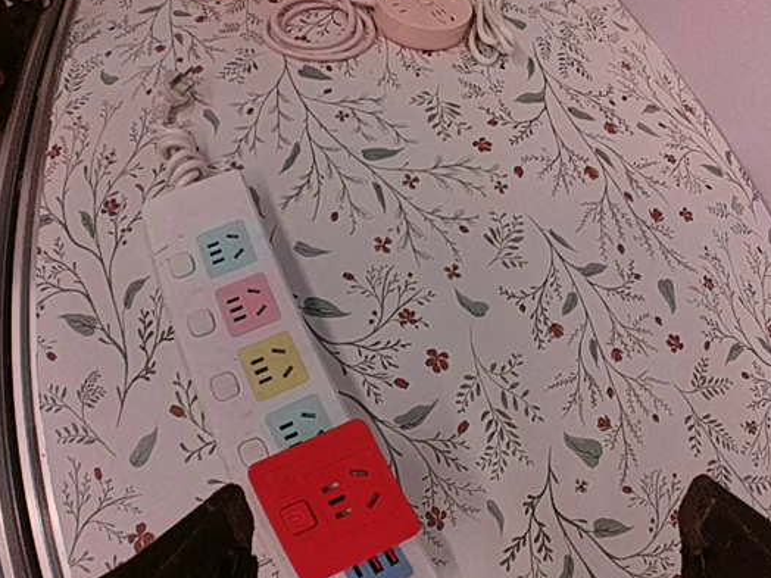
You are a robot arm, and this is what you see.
Q: How far in the gripper's pointing direction does the white power strip at (237, 305) lie beyond the fingertips?
A: 0.183 m
Q: Relative to the gripper, is the white power strip at (237, 305) on the left? True or false?
A: true
